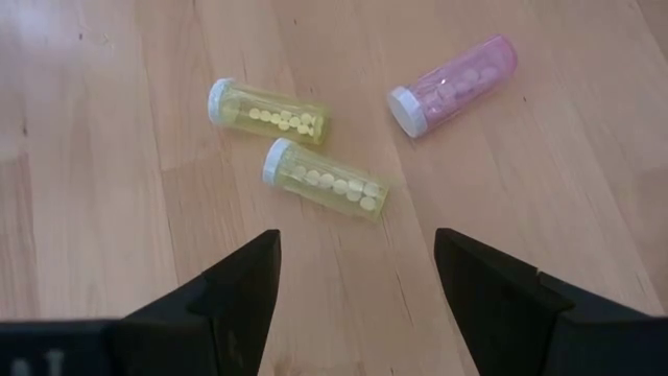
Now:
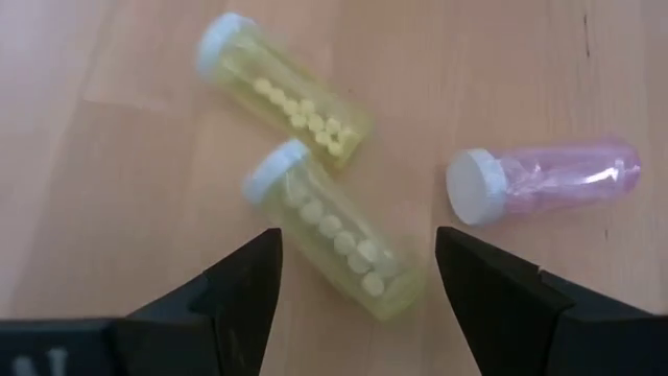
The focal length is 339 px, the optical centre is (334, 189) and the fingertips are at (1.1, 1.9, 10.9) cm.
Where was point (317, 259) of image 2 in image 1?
[326, 203]
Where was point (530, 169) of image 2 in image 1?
[438, 85]
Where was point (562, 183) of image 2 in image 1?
[469, 81]
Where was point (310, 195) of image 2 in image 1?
[305, 167]
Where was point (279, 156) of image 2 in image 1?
[276, 151]
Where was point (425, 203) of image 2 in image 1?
[385, 139]
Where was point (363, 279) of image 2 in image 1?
[360, 203]
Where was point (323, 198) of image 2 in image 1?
[315, 165]
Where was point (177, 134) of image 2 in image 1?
[219, 165]
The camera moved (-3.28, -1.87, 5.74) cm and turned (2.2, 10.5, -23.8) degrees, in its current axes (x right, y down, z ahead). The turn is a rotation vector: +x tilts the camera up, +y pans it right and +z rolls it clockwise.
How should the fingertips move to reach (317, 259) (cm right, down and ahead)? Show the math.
In image 1: (326, 203)
Lens distortion: small
With the camera's turn undone = (326, 203) rotated by (-2.2, -10.5, 23.8) degrees = (257, 199)
Parallax in x = 257 − 317 = -60 px
Pixels from centre = 257 − 334 = -77 px
Depth = (focal length × move right − pixels from centre × move ahead) ÷ parallax = (339 × (-3.28) − (-77) × 5.74) ÷ (-60) = (-1111.92 − (-441.98)) ÷ (-60) = -669.94 ÷ (-60) = 11.2 cm
Right of the camera = (x − centre x) × depth ÷ focal length = (317 − 334) × 11.2 ÷ 339 = -0.6 cm
Down from the camera = (y − centre y) × depth ÷ focal length = (259 − 189) × 11.2 ÷ 339 = 2.3 cm
From the fingertips = (right, down, depth) − fingertips = (-0.6, 2.3, 11.2) − (1.1, 1.9, 10.9) = (-1.7, 0.4, 0.3) cm
Between the fingers? yes
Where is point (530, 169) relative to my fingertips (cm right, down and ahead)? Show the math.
In image 1: (438, 85)
Lens distortion: small
With the camera's turn undone = (438, 85) rotated by (-2.2, -10.5, 23.8) degrees = (402, 139)
Parallax in x = 402 − 530 = -128 px
Pixels from centre = 402 − 334 = 68 px
Depth = (focal length × move right − pixels from centre × move ahead) ÷ parallax = (339 × (-3.28) − 68 × 5.74) ÷ (-128) = (-1111.92 − 390.32) ÷ (-128) = -1502.24 ÷ (-128) = 11.7 cm
Right of the camera = (x − centre x) × depth ÷ focal length = (530 − 334) × 11.7 ÷ 339 = 6.8 cm
Down from the camera = (y − centre y) × depth ÷ focal length = (169 − 189) × 11.7 ÷ 339 = -0.7 cm
From the fingertips = (right, down, depth) − fingertips = (6.8, -0.7, 11.7) − (1.1, 1.9, 10.9) = (5.7, -2.6, 0.8) cm
Between the fingers? no
